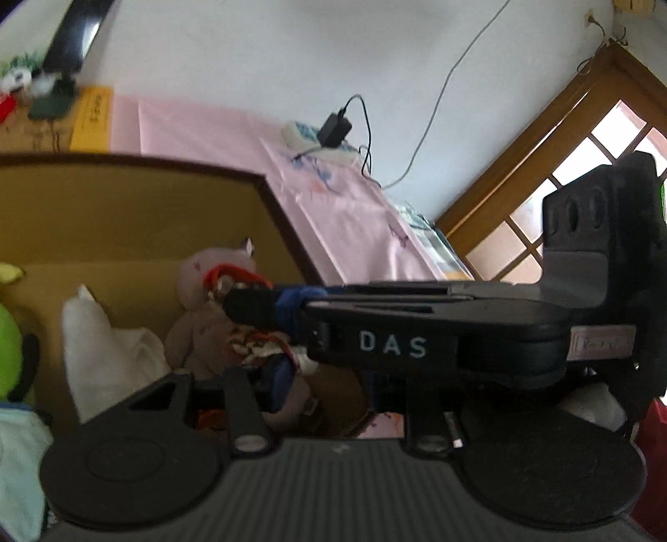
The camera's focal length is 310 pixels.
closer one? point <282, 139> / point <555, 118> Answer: point <282, 139>
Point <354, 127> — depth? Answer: 74.9 centimetres
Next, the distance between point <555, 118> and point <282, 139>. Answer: 142.3 centimetres
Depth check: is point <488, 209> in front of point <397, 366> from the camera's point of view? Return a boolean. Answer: false
